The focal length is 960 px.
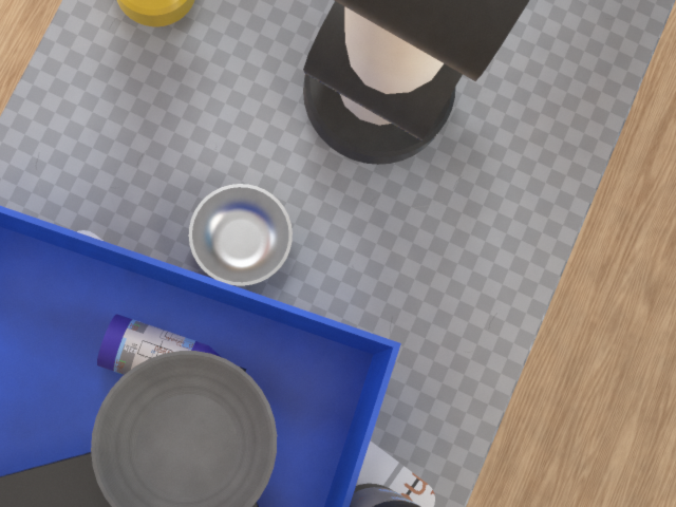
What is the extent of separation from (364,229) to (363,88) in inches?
6.37

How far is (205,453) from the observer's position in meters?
0.76

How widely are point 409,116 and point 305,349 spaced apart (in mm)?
232

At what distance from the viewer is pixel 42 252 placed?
85.5cm

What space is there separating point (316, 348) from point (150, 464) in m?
0.19

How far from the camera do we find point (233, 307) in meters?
0.86

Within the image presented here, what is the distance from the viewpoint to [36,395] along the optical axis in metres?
0.83

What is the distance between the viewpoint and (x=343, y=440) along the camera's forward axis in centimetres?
85.6

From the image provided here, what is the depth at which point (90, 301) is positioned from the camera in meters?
0.85

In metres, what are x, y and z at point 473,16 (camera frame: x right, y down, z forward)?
(0.059, -0.103, 0.422)

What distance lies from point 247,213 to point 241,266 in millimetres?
49

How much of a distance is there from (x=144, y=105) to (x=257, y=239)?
6.45 inches

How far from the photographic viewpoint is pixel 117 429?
29.48 inches

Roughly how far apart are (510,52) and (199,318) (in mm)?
390

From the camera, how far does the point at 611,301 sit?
1784 mm

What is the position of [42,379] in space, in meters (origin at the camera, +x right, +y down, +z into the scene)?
(-0.259, 0.111, 0.838)

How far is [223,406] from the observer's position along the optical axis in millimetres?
765

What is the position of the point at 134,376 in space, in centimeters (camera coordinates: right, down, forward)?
(-16.0, 9.7, 75.3)
